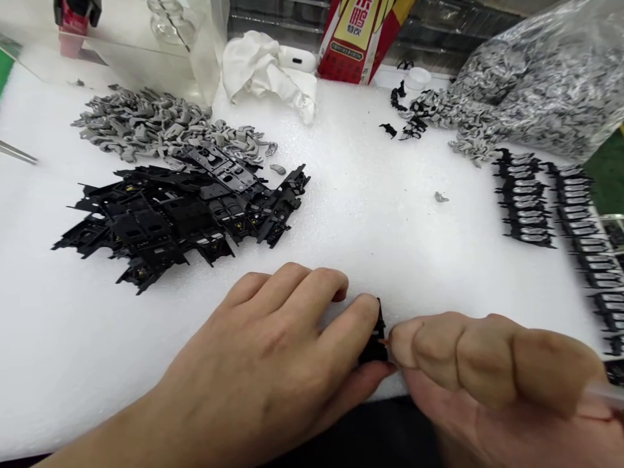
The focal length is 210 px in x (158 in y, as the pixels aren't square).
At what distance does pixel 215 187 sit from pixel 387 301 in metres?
0.18

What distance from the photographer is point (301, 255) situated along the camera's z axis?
170mm

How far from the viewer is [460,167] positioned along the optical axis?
0.23 meters

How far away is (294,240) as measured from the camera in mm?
173

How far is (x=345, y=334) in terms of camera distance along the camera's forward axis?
0.11 m

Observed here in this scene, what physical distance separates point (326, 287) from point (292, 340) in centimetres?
3.8

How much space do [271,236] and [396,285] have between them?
120 millimetres

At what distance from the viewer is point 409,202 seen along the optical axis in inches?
7.94

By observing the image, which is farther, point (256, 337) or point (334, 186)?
point (334, 186)

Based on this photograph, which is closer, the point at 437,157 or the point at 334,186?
the point at 334,186

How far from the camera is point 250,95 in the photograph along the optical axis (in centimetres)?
19.3

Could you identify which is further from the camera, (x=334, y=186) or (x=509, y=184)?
(x=509, y=184)

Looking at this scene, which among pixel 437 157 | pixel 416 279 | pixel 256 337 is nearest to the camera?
pixel 256 337

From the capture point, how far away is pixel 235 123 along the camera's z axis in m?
0.19

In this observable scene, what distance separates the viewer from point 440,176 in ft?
0.71

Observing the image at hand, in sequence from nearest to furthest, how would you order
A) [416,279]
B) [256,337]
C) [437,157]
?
[256,337] → [416,279] → [437,157]

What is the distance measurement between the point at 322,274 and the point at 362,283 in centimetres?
6.5

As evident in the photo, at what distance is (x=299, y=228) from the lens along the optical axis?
17.6 centimetres

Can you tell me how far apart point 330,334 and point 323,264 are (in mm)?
72

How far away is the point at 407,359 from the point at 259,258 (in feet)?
0.43

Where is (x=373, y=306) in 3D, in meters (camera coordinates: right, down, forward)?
(0.038, 0.061, 0.130)

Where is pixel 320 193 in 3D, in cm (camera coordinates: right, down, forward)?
(0.7, -4.9, 18.7)

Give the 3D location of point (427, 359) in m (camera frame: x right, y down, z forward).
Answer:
(0.063, 0.091, 0.112)
